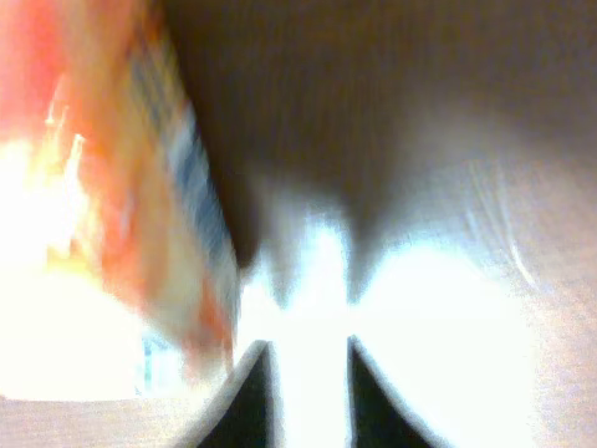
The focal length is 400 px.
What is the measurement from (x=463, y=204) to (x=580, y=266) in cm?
3.0

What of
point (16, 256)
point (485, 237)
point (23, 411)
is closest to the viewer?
point (16, 256)

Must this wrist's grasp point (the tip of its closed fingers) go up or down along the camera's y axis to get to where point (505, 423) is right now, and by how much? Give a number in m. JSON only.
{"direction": "down", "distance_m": 0.021}

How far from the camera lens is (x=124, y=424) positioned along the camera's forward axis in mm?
130

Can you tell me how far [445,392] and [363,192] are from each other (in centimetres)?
6.3

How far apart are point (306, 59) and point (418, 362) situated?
78 mm

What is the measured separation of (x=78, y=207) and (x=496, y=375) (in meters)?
0.102

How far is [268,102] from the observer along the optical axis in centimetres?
7.6

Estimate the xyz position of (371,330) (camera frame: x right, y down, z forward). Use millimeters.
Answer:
(18, 26, 100)

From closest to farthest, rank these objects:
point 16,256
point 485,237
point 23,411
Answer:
1. point 16,256
2. point 485,237
3. point 23,411

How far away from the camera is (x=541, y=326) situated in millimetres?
94

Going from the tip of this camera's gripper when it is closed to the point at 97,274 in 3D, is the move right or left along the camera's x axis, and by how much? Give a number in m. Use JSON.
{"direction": "left", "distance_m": 0.032}

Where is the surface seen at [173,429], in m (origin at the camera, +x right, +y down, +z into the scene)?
(-0.040, 0.066, 0.128)

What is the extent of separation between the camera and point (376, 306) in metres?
0.096

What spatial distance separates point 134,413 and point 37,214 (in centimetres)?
8.9

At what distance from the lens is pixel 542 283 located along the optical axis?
0.289 ft

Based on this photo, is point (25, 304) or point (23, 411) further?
point (23, 411)

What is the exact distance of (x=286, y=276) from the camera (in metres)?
0.095

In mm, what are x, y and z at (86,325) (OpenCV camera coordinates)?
(-36, 17, 68)

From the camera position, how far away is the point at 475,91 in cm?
7.1

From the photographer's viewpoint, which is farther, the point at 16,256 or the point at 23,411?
the point at 23,411

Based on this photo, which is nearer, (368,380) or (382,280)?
(368,380)

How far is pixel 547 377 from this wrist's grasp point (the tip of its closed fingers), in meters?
0.064

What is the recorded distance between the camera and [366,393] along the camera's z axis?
0.215 feet

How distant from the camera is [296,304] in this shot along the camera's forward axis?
3.87 inches

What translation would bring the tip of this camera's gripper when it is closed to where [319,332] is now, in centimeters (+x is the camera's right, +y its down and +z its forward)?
(0.6, -0.7, 0.7)
